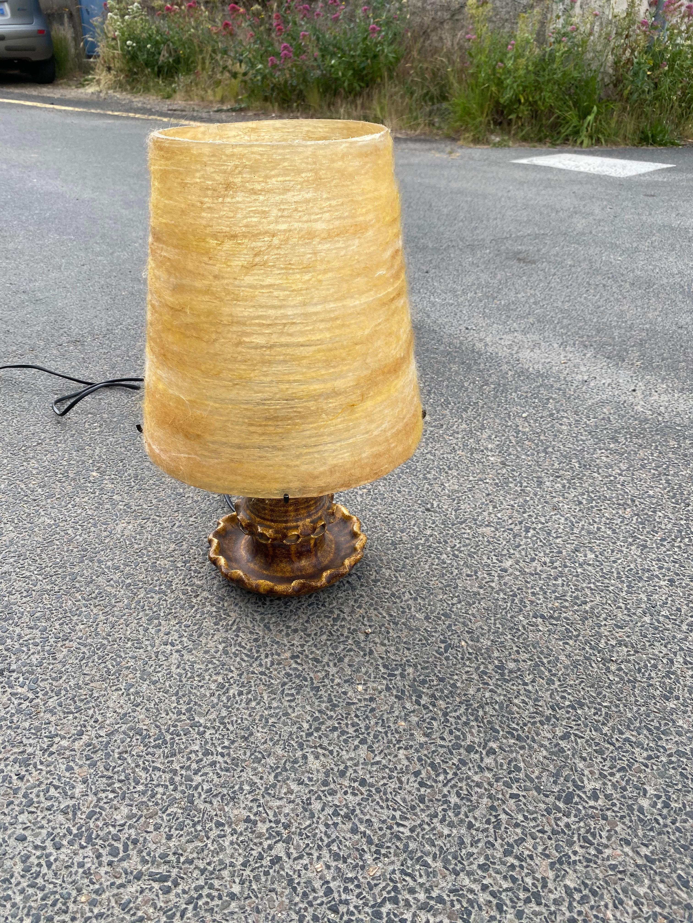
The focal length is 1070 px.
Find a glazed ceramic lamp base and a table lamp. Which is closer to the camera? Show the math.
Glazed ceramic lamp base: at (286, 544), depth ≈ 127.0 cm
Table lamp: at (280, 337), depth ≈ 106.9 cm
Comparison: 106.9 < 127.0
Answer: table lamp
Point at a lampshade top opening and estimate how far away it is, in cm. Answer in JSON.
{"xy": [274, 132], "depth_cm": 119.0}
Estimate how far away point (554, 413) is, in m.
1.747
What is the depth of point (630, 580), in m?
1.340
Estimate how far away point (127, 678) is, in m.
1.190
